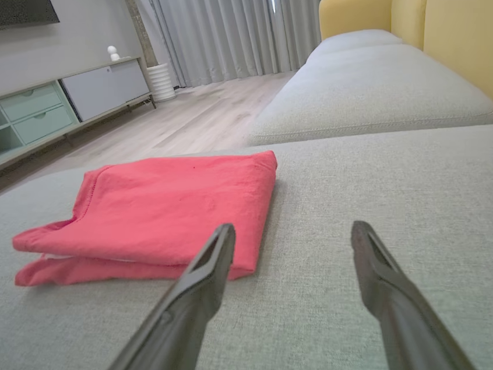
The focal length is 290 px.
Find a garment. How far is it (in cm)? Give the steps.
Pixel: (159, 208)
Opposite edges: (33, 228), (268, 214)
Size in the image = sqrt((268 - 33)^2 + (228 - 214)^2) = 235 px
True size: about 21.2 cm
Distance from the camera = focal length * true size / size in the image = 290 * 21.2 / 235 = 26.2 cm
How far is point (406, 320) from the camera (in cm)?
6.9
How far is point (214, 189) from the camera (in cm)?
24.8
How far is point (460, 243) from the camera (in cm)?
20.7
